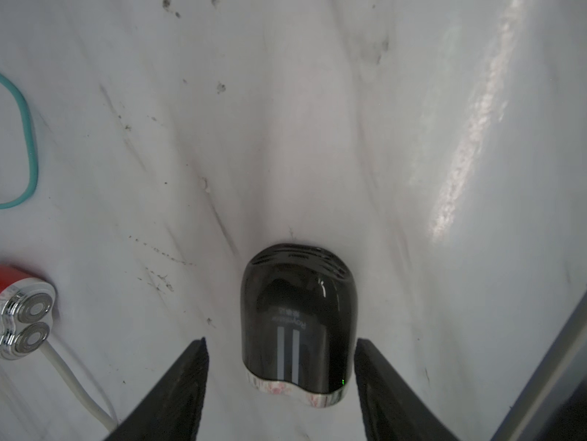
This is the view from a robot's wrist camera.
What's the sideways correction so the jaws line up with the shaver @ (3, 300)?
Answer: 19.2 centimetres left.
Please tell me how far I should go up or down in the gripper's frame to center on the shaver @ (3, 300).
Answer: 3.8 centimetres down.
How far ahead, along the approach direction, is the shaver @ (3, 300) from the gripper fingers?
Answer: Around 6.5 centimetres.
